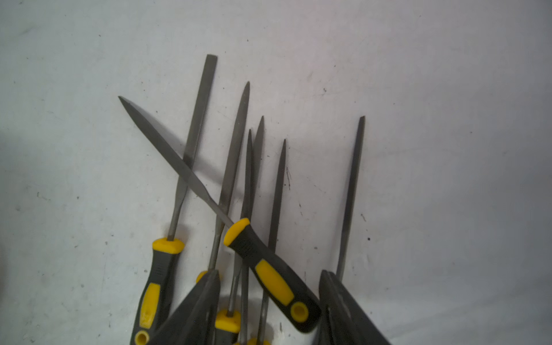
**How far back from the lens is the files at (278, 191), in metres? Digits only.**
0.128

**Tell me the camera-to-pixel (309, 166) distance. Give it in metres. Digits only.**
0.129

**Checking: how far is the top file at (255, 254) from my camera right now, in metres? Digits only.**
0.096

